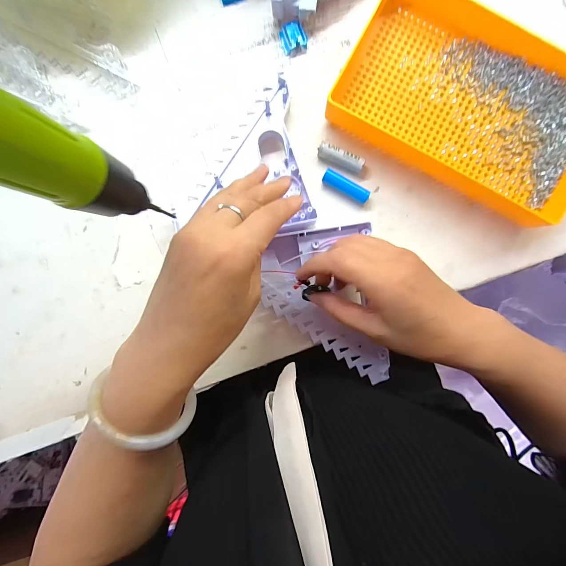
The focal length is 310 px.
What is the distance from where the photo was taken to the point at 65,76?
31.0 cm

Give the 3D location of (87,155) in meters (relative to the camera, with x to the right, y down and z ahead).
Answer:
(-0.082, -0.054, 0.131)

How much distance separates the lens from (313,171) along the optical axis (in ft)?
1.053

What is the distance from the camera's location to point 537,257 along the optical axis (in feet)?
1.041

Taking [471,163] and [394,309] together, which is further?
[471,163]

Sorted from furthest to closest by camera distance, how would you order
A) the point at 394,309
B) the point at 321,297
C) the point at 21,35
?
the point at 21,35 → the point at 321,297 → the point at 394,309

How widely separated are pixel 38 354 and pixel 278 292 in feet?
0.824

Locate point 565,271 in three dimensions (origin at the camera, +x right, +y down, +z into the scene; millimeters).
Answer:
(668, -27, 736)

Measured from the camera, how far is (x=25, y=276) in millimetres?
314

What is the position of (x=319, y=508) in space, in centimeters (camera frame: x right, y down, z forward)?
(2.0, 12.5, 17.3)

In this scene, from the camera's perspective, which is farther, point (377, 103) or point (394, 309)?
point (377, 103)

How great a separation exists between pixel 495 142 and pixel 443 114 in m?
0.059

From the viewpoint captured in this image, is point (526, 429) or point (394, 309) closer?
point (394, 309)

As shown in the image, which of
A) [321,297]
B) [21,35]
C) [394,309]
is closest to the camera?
[394,309]

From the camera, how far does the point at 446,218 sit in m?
0.326

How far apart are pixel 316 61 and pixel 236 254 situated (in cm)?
26.0

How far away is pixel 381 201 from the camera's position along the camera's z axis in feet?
1.058

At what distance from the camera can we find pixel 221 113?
0.317 meters

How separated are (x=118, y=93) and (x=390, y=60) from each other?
27.4 centimetres

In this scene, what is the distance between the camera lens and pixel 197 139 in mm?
318

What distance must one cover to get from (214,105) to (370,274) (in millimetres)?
239

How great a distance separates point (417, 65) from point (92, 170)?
324 millimetres

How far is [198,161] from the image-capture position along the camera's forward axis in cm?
31.5
